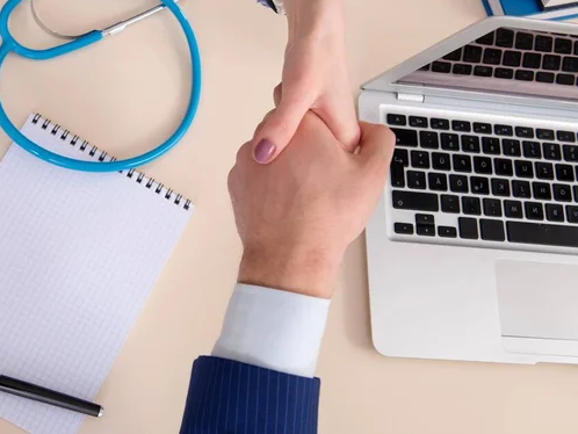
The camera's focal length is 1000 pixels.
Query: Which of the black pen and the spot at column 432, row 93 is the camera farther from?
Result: The spot at column 432, row 93
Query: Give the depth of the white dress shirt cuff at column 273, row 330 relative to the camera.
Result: Roughly 68.6 cm
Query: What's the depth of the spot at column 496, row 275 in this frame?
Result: Roughly 81.0 cm
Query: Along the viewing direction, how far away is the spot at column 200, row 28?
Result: Roughly 84.2 cm
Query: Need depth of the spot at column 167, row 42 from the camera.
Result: Roughly 83.1 cm
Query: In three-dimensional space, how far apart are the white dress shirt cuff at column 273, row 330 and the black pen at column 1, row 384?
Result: Roughly 20.1 cm
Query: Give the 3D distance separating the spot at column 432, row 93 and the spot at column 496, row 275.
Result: Roughly 15.9 cm
